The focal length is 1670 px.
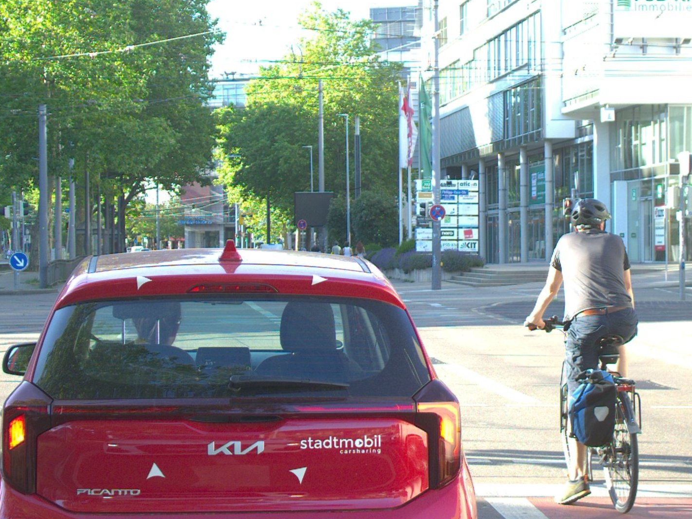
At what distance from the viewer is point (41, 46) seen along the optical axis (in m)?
61.6

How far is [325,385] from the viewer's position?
5170 mm

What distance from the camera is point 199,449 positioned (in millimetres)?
5081

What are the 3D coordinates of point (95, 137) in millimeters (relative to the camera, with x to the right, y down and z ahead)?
(-9556, -4604, 63806)

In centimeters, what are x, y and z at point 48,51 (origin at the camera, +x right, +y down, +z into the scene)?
(-1107, -771, 6213)

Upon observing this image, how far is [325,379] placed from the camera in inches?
205

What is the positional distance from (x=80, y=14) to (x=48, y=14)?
186 cm

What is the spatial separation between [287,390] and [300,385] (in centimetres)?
6

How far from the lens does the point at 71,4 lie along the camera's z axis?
2447 inches

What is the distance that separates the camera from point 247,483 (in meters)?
5.08

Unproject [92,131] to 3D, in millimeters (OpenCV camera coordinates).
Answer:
(-9789, -4907, 64512)

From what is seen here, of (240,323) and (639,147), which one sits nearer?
(240,323)

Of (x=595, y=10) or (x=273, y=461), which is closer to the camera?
(x=273, y=461)

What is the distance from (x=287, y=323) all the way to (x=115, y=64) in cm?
5958

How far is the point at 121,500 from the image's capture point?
5.06m

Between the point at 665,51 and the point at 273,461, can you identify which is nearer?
the point at 273,461

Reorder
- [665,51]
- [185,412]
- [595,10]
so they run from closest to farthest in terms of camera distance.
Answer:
[185,412]
[665,51]
[595,10]

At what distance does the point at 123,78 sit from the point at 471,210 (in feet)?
50.2

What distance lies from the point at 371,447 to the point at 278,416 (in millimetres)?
322

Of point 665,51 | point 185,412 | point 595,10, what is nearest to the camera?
point 185,412

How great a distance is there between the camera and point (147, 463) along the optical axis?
5081 millimetres

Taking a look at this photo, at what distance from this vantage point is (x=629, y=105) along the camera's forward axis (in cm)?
7219

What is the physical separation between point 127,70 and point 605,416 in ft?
182
